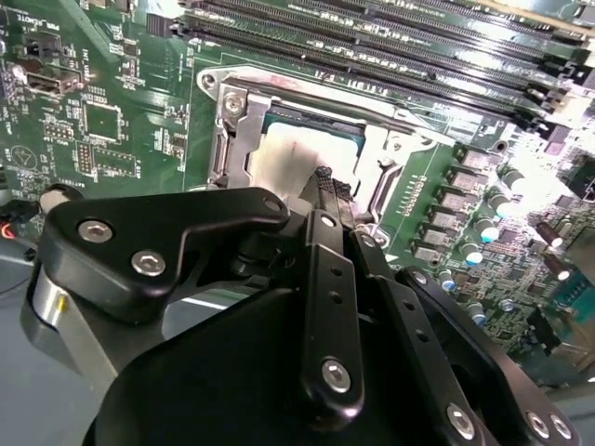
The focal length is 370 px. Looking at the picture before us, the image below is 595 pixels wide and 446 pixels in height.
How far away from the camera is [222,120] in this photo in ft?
0.51

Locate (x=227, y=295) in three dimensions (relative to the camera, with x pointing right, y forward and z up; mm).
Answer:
(-39, 210, -42)

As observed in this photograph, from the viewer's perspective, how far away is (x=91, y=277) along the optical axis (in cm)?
6.7

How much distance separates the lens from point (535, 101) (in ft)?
0.45

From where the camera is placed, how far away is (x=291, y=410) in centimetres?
6.1

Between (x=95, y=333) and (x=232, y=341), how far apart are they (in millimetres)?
25

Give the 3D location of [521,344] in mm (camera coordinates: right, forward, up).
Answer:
(135, 219, -74)

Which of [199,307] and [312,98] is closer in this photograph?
[312,98]

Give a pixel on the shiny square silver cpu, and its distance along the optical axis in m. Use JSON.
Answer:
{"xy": [289, 153], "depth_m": 0.157}

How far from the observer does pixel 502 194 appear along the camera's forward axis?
0.17m

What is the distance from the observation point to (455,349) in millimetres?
98

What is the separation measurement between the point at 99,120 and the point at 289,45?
0.09 m

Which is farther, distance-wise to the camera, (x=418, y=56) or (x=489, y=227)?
(x=489, y=227)

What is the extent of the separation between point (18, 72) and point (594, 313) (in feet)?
0.93

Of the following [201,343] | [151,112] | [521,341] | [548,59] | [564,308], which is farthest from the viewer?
[521,341]

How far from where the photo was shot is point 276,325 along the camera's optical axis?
0.08 meters

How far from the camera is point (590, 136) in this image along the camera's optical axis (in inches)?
5.96

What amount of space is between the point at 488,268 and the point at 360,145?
3.91 inches
